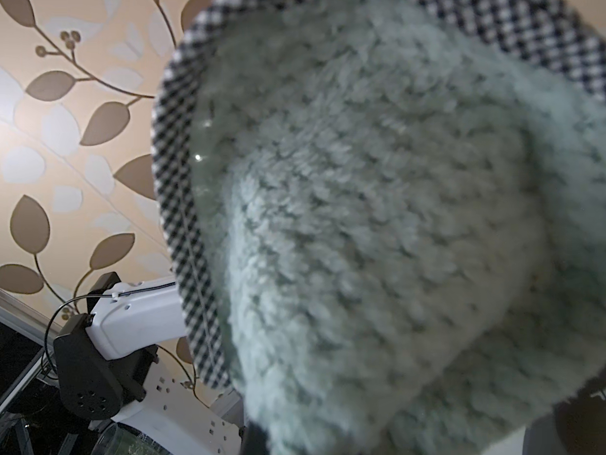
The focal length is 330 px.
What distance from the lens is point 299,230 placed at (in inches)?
2.82

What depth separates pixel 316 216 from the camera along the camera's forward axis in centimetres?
7.1

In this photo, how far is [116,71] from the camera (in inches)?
22.87

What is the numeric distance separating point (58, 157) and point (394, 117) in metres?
0.747

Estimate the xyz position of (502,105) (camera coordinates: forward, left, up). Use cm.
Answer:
(6.8, -4.1, 2.4)

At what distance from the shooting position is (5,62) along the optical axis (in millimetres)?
543

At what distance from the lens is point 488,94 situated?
0.223 ft

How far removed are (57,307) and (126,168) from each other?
1.143 feet

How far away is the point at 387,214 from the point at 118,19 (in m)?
0.687

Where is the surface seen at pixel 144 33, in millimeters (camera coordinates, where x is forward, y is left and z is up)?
(567, 291, 332)

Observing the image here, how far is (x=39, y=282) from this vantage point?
0.700 m

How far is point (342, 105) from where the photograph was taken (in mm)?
71

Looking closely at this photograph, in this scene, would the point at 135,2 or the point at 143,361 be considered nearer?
the point at 143,361

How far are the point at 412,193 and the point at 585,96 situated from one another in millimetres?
34

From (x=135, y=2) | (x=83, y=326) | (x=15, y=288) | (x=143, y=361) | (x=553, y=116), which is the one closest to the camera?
(x=553, y=116)

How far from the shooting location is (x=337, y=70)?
0.071 metres

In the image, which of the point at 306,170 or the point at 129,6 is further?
the point at 129,6

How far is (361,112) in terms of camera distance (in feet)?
0.232

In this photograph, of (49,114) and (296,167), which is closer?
(296,167)

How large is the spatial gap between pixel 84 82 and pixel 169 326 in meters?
0.495

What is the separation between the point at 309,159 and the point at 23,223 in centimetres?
81.3

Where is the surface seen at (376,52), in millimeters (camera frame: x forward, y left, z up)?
(68, -16, 35)

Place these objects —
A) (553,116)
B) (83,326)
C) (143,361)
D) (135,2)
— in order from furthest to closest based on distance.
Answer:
1. (135,2)
2. (143,361)
3. (83,326)
4. (553,116)
